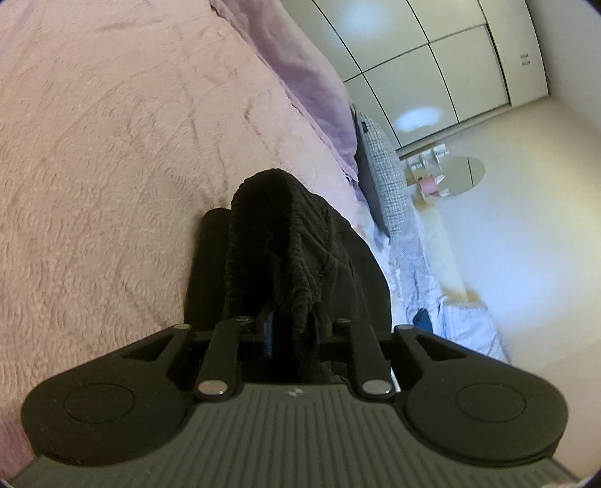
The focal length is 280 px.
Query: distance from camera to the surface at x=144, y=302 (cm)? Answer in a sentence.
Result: The range from the camera to the surface at x=144, y=302 is 13.4 centimetres.
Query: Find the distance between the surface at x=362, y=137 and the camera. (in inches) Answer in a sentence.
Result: In camera coordinates, the surface at x=362, y=137 has a depth of 29.4 inches.
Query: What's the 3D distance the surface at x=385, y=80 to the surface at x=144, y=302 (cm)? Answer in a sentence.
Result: The actual distance between the surface at x=385, y=80 and the surface at x=144, y=302 is close to 215.0 centimetres.
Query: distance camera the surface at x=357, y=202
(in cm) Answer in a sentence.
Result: From where the picture was taken, the surface at x=357, y=202 is about 78.4 centimetres away.
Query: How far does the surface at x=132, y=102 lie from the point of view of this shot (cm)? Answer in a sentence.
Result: The camera sees the surface at x=132, y=102 at a depth of 17.6 centimetres.
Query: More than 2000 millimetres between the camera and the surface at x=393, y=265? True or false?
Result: false
